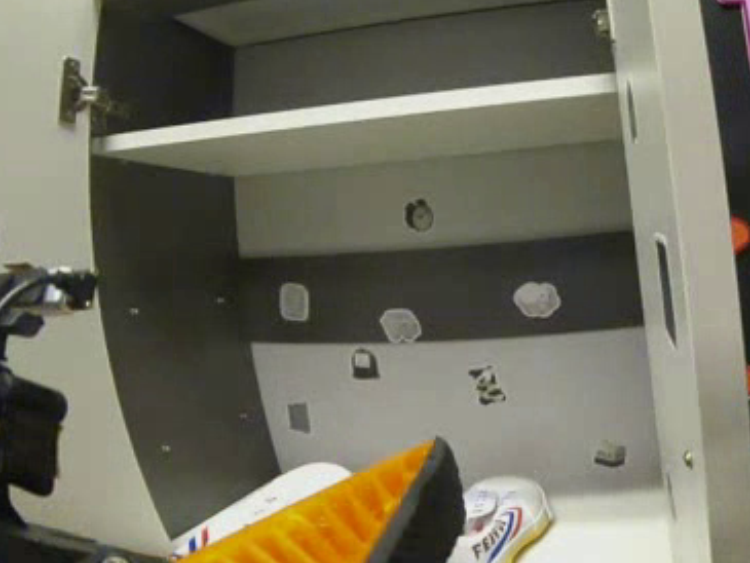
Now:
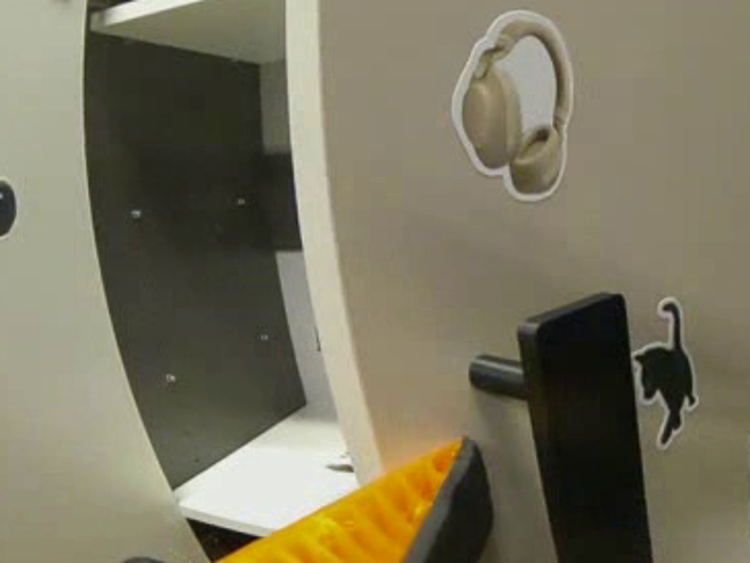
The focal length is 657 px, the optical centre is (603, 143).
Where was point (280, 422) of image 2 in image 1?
[259, 486]
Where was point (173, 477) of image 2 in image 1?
[171, 530]
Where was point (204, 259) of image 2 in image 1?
[192, 350]
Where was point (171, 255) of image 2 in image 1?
[163, 347]
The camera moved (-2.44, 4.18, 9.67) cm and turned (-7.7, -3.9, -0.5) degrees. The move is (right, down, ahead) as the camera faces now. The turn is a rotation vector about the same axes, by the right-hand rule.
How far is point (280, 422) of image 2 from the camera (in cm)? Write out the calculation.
In image 1: (259, 486)
Lens distortion: too large to triangulate
Depth by eye ≈ 60.2 cm
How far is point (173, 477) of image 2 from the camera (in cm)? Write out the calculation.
In image 1: (171, 530)
Lens distortion: too large to triangulate
Depth by eye ≈ 40.4 cm
